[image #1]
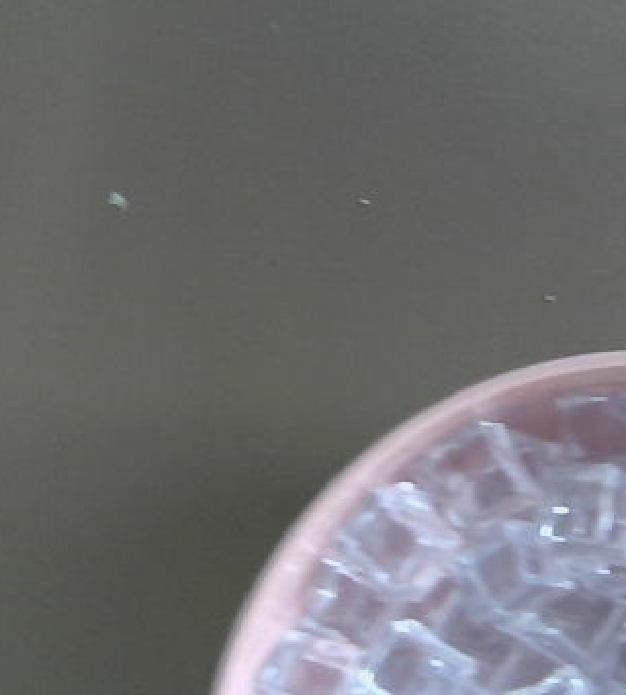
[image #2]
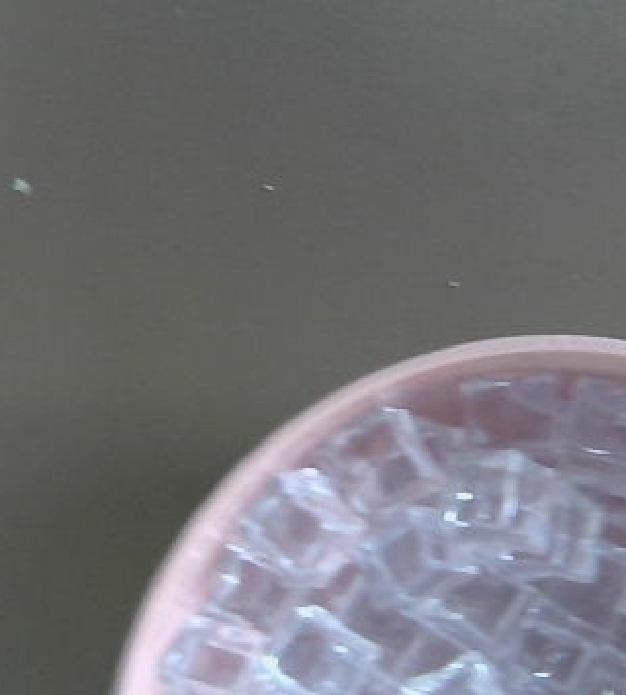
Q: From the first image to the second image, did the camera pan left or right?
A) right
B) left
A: A)
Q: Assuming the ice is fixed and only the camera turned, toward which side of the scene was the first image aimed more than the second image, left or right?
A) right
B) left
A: B)
